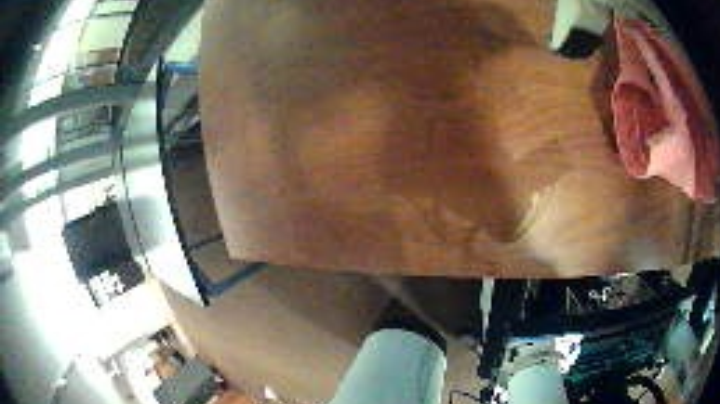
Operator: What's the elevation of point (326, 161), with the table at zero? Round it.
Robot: 0 inches
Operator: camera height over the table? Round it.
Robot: 8 inches
